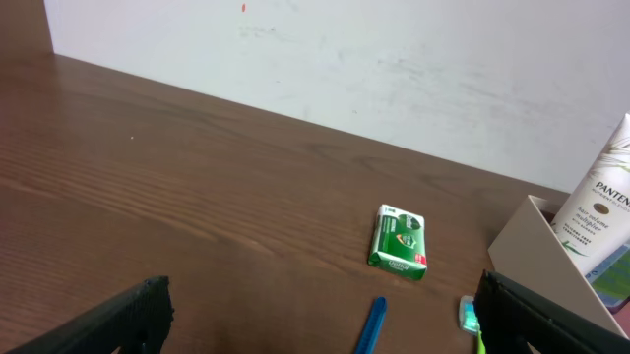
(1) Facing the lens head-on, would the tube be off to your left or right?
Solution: left
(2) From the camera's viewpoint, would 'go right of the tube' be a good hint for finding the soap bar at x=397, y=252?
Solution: no
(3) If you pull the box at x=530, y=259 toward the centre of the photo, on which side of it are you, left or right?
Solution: left
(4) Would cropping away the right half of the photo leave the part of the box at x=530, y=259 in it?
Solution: no
